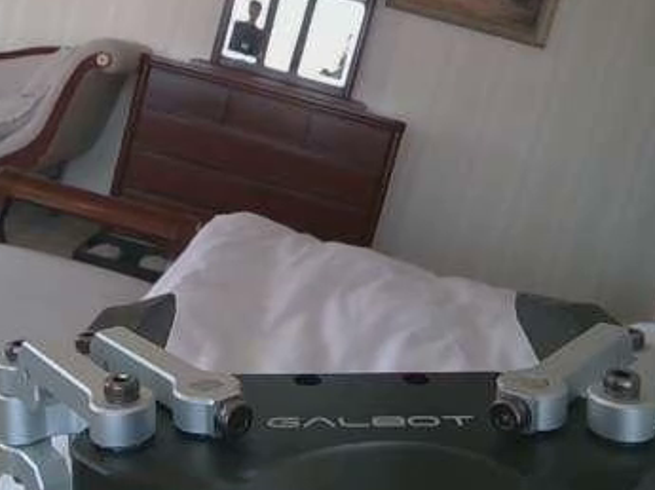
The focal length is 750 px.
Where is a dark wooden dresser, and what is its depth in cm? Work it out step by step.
Position in the image: (221, 141)
Opposite edges: (129, 121), (389, 186)
Apparent span = √((389 - 129)² + (186 - 121)²) = 268 px
Actual span ≈ 114.7 cm
Depth = focal length · actual span / apparent span = 750 · 114.7 / 268 = 321.0 cm
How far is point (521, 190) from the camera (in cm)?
374.5
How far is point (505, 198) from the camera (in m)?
3.748
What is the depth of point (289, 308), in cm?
118.3
